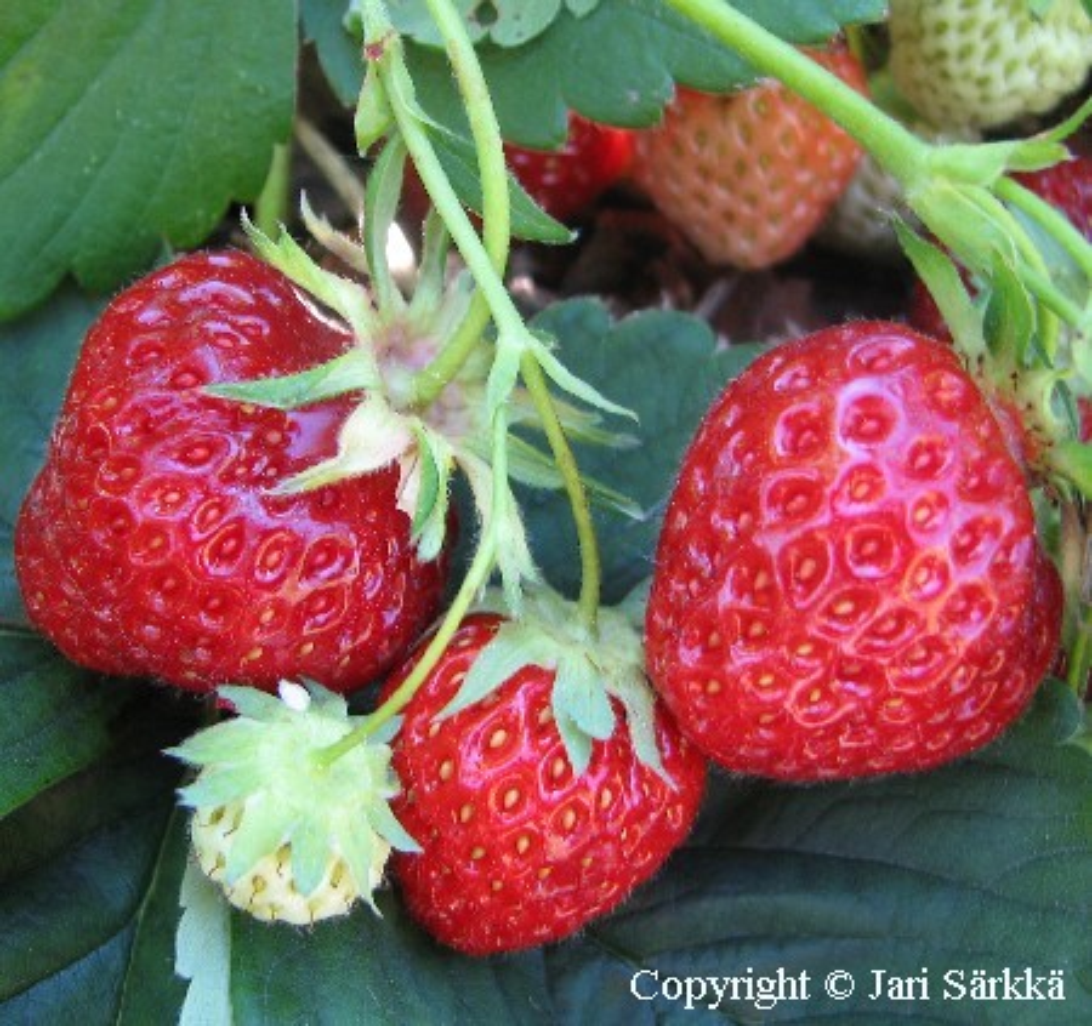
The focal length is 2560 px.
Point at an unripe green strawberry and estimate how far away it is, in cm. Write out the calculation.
Position in the image: (292, 806)
Opposite edges: (241, 687), (333, 915)
Size in the image = sqrt((333 - 241)^2 + (915 - 687)^2) = 246 px
Physical size ≈ 1.9 cm
Distance = focal length * physical size / size in the image = 2560 * 1.9 / 246 = 19.8 cm
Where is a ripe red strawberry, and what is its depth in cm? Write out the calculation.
Position in the image: (850, 566)
Opposite edges: (821, 774), (884, 323)
Size in the image = sqrt((884 - 821)^2 + (774 - 323)^2) = 455 px
Physical size ≈ 3.6 cm
Distance = focal length * physical size / size in the image = 2560 * 3.6 / 455 = 20.3 cm
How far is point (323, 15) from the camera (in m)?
0.259
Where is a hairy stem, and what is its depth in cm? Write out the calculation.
Position in the image: (571, 488)
Opposite edges: (530, 352), (593, 629)
Size in the image = sqrt((593 - 530)^2 + (629 - 352)^2) = 284 px
Physical size ≈ 2.2 cm
Distance = focal length * physical size / size in the image = 2560 * 2.2 / 284 = 19.8 cm
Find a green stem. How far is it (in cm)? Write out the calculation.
Position in the image: (447, 622)
Opposite edges: (328, 765), (505, 420)
Size in the image = sqrt((505 - 328)^2 + (765 - 420)^2) = 388 px
Physical size ≈ 2.9 cm
Distance = focal length * physical size / size in the image = 2560 * 2.9 / 388 = 19.1 cm
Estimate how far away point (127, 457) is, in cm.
20.5
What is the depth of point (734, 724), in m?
0.206
